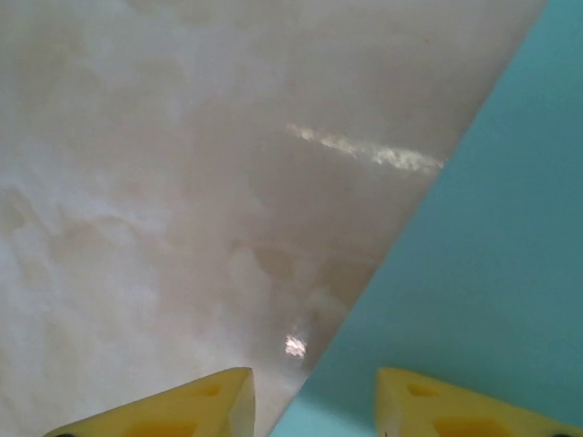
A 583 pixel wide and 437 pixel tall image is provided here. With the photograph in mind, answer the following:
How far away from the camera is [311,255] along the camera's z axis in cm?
10.0

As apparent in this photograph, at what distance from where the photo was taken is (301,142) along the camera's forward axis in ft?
0.32

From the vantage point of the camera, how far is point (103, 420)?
70 mm

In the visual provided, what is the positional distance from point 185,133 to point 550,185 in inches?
3.20

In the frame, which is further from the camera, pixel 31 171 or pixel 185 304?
pixel 31 171

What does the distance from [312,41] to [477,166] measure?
0.04 meters

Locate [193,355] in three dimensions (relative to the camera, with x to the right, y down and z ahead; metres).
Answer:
(-0.026, 0.036, 0.119)

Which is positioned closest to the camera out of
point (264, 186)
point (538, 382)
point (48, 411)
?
point (538, 382)

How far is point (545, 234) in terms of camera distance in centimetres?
7.8

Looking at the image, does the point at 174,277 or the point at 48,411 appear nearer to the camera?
the point at 174,277

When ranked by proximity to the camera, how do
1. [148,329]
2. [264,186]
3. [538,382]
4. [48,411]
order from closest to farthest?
[538,382] → [264,186] → [148,329] → [48,411]

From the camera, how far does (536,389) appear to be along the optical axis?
82 millimetres

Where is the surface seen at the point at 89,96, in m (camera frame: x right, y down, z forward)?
(-0.055, -0.033, 0.124)

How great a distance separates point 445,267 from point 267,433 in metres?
0.06

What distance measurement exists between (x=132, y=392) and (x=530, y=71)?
5.13 inches

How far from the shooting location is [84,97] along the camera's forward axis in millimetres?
125

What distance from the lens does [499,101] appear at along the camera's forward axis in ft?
0.26

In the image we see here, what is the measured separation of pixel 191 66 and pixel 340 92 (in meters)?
0.04

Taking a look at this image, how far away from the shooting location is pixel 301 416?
0.11m

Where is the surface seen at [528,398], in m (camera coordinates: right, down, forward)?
(0.046, 0.035, 0.083)

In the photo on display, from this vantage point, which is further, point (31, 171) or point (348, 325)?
point (31, 171)

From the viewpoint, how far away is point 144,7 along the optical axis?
0.11 meters

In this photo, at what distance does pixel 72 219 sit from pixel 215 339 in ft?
0.19
